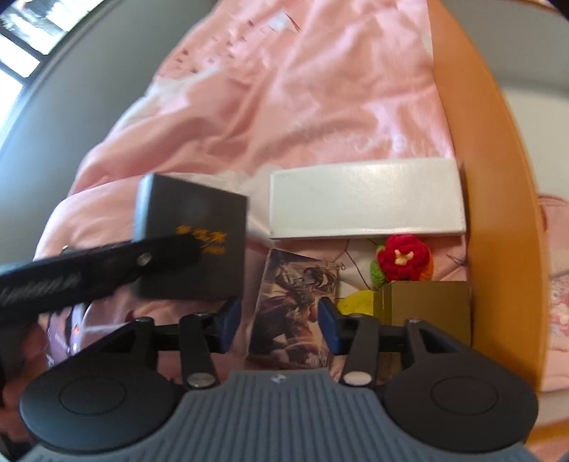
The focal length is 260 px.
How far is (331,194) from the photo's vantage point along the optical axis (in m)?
0.199

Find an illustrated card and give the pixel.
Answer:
[295,306]

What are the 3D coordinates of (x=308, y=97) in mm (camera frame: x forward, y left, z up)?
(246, -30, 146)

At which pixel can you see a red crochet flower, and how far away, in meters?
(402,258), 0.161 meters

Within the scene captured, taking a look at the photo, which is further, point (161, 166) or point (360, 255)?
point (161, 166)

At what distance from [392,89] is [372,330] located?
24.6cm

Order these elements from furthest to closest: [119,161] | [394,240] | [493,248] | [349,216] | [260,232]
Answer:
[119,161], [260,232], [349,216], [394,240], [493,248]

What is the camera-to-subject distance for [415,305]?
5.63 inches

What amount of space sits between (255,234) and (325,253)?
2.41 inches

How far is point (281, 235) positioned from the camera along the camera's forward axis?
8.30 inches

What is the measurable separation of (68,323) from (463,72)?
37.3 centimetres

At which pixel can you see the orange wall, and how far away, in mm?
(498, 178), 101 mm

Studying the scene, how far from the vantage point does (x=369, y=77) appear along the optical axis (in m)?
0.231

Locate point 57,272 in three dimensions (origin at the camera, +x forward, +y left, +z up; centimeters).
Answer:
(6.8, 7.7, -1.2)

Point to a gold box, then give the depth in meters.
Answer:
(427, 306), 0.141 meters

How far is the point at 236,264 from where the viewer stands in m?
0.171

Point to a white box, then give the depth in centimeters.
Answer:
(366, 199), 18.9 centimeters

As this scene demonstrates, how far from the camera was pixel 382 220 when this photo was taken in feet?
0.598

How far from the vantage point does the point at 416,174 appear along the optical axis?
0.577 feet

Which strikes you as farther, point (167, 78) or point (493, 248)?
point (167, 78)

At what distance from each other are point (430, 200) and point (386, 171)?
1.60 inches

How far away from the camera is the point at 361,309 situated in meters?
0.192
